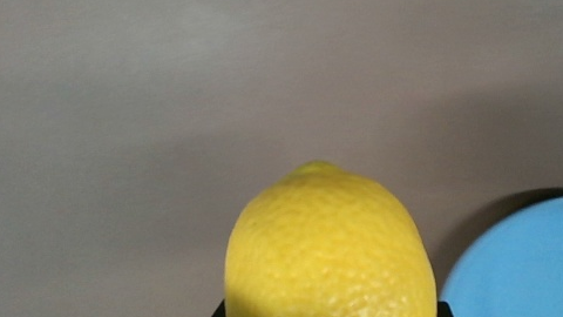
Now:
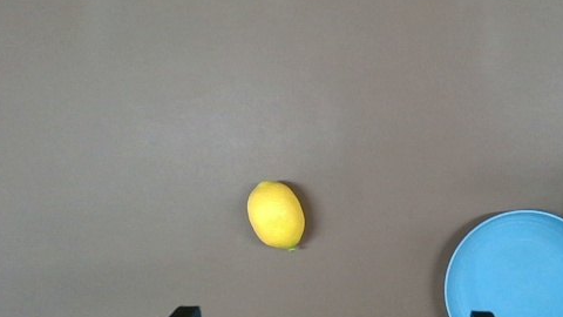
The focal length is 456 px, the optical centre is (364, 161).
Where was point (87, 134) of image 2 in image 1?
out of view
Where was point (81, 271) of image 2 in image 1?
out of view
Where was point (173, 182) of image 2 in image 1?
out of view
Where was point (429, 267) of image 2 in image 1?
hidden
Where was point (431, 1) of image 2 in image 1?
out of view
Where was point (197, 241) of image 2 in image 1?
[4, 270]
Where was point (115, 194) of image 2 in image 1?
out of view
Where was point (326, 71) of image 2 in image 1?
out of view
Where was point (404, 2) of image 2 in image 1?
out of view
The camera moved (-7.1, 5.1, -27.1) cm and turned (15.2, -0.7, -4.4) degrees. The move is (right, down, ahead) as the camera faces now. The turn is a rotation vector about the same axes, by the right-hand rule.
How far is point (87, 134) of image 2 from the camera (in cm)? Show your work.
In image 1: out of view, so can't triangulate
Depth: about 60.5 cm
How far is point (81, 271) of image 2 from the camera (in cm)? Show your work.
In image 1: out of view, so can't triangulate
Depth: about 60.9 cm
